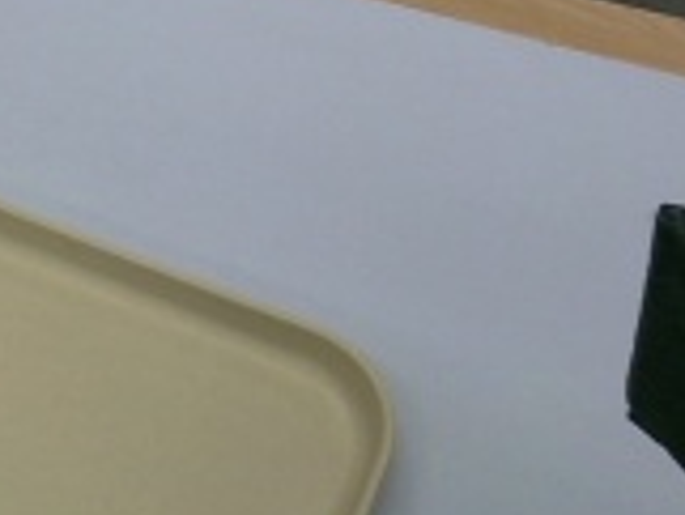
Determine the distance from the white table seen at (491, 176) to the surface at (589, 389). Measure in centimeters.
9.5 cm

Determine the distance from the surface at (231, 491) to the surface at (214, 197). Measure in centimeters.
11.6 cm

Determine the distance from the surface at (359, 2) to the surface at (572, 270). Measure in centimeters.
17.9 cm

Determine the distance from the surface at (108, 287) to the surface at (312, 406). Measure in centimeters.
7.2 cm

